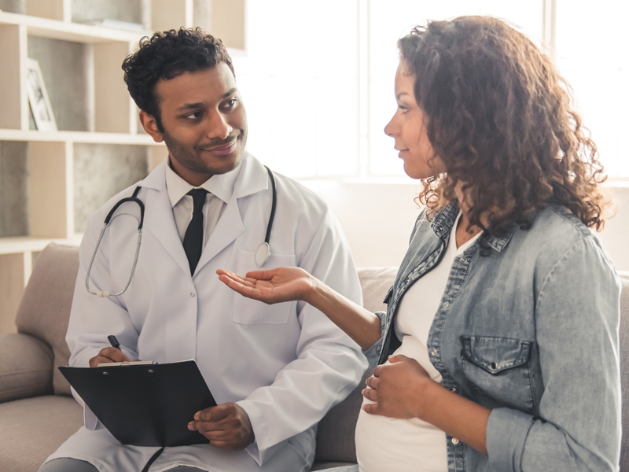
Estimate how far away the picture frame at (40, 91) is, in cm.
279.5
